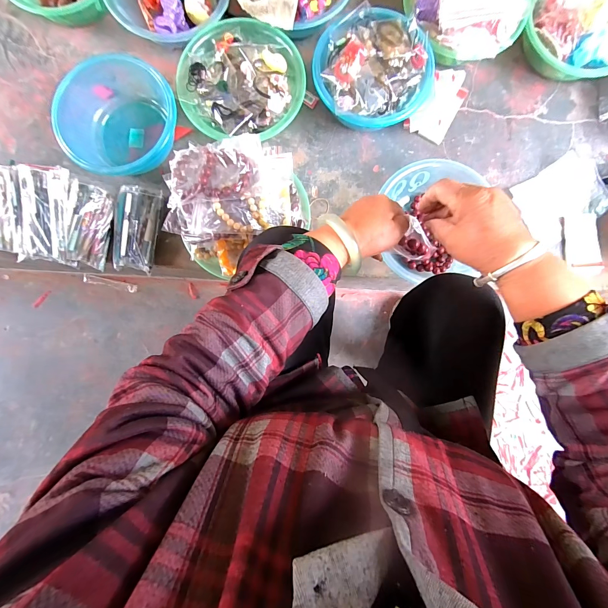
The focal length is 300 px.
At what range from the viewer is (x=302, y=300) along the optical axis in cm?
29.2

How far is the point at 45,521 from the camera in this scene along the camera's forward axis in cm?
15.0

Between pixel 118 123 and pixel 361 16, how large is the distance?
0.522 metres

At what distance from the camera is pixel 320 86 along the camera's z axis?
56.5cm

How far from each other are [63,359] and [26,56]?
0.684 meters

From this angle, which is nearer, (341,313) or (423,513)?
(423,513)

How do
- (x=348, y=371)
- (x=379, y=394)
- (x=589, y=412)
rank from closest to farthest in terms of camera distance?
(x=589, y=412) < (x=379, y=394) < (x=348, y=371)

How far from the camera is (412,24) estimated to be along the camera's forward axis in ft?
1.794

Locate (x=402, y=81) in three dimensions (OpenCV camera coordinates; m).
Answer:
(0.189, -0.426, 0.572)

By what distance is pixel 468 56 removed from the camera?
0.579 meters

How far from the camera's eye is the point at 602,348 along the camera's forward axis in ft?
0.787

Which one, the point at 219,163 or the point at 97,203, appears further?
the point at 97,203

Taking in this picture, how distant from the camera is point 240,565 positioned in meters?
0.140

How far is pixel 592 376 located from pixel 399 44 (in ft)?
2.080

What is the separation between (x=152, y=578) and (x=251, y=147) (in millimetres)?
511

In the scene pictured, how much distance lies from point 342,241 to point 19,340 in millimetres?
942

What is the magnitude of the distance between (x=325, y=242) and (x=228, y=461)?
21.5cm

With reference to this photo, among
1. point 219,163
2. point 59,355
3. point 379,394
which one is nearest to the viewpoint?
point 379,394

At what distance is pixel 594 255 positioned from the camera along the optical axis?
62.9 centimetres

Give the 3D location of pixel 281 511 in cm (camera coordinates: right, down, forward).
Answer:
(-1.3, 12.0, 17.2)

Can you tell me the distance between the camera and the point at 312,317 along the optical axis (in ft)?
1.019

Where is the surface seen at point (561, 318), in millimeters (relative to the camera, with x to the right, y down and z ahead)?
(218, 12, 252)
